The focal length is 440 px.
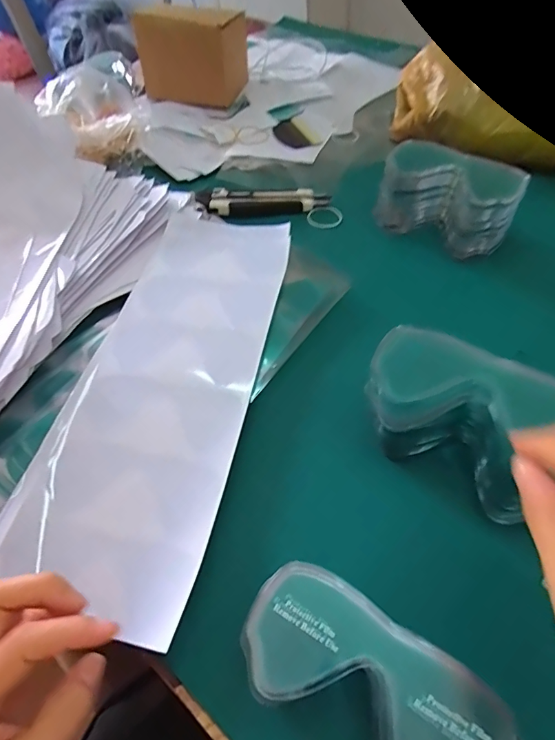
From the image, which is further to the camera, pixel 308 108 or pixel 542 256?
pixel 308 108

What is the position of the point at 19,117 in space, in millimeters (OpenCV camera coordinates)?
(-335, -328, 571)

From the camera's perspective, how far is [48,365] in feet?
1.36

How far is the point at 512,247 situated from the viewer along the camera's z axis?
0.47m

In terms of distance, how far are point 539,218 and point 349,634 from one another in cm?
46.1

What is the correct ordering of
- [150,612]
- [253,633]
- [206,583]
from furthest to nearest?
[206,583] > [150,612] > [253,633]

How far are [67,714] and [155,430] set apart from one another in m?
0.18

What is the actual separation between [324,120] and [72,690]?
70.7 cm

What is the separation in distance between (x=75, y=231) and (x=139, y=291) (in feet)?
0.45

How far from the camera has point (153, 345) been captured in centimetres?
40.2

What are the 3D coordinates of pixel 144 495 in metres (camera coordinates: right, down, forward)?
(-0.098, 0.093, 0.326)

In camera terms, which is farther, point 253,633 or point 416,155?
point 416,155

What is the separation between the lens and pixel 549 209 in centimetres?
48.2

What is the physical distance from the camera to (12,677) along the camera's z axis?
20.2cm

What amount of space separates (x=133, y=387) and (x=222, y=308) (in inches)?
4.45

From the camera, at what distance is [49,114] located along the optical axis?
0.59 m

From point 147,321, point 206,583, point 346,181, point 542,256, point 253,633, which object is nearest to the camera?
point 253,633

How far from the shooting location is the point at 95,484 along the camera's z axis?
331 millimetres

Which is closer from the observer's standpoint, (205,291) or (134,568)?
(134,568)

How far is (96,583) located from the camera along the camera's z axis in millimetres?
294

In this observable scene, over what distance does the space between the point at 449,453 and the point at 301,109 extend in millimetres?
572

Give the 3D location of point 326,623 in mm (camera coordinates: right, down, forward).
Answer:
(27, 141, 243)

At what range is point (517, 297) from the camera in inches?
18.53
